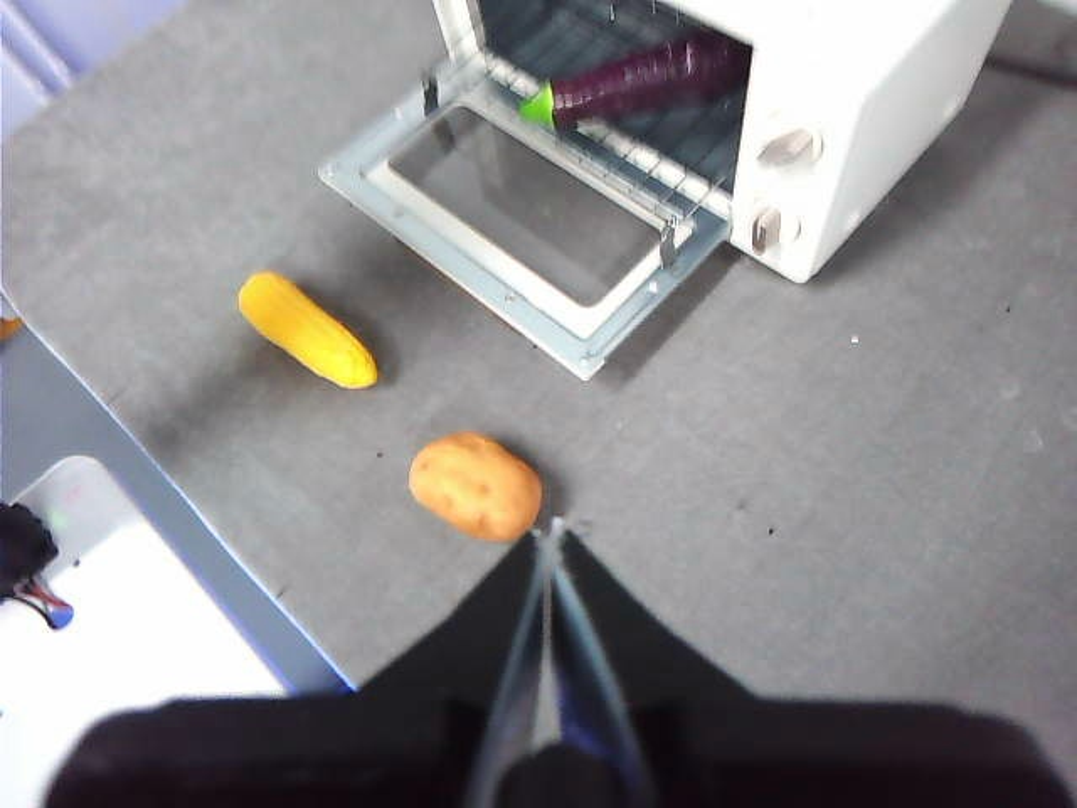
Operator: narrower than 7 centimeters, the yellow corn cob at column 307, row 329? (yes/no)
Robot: Yes.
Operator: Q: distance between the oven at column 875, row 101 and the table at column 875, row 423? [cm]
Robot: 21.6 centimeters.
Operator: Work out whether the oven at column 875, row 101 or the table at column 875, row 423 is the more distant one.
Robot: The table.
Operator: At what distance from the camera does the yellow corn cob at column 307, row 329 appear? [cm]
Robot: 56.0 centimeters.
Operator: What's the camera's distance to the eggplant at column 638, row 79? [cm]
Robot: 52.5 centimeters.
